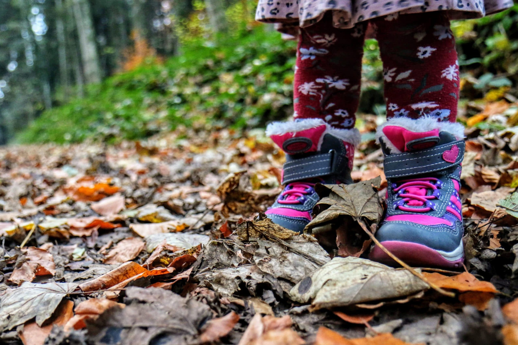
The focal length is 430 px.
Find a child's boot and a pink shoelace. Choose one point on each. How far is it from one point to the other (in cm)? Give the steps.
Child's boot: at (421, 193), depth ≈ 36.5 cm
Pink shoelace: at (417, 194), depth ≈ 36.7 cm
Difference in the image plane ≈ 0.3 cm
Depth difference = 36.7 - 36.5 = 0.2 cm
Distance = √(difference in the image plane² + depth difference²) = √(0.3² + 0.2²) = 0.4 cm
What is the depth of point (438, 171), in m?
0.368
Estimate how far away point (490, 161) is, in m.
0.571
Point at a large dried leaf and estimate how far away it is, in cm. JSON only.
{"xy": [355, 283], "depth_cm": 28.1}
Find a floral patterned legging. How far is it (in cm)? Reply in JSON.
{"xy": [402, 69], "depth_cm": 38.3}
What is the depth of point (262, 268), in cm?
32.2
